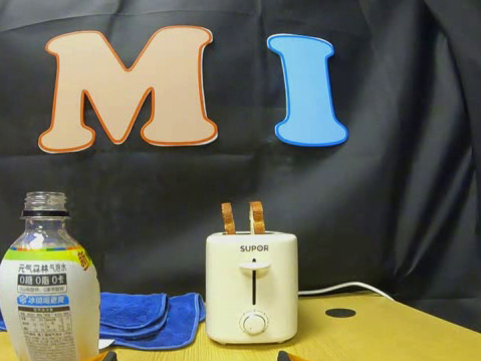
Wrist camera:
Seen from the camera, the white toaster lies at a depth of 16.0 inches.
The width of the white toaster is 4.8 inches.
